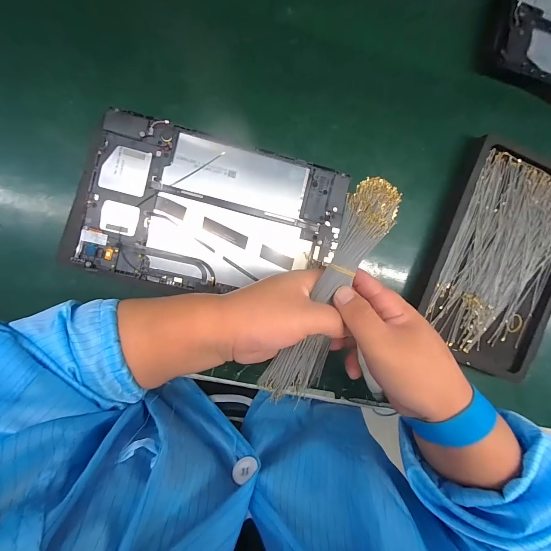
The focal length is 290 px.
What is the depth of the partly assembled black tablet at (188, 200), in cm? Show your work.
Edge pixels: (78, 183), (336, 242)
Actual span ≈ 26.6 cm
Apparent span = √((336 - 78)² + (242 - 183)²) = 265 px
Distance from the camera = focal length × actual span / apparent span = 290 × 26.6 / 265 = 29.1 cm
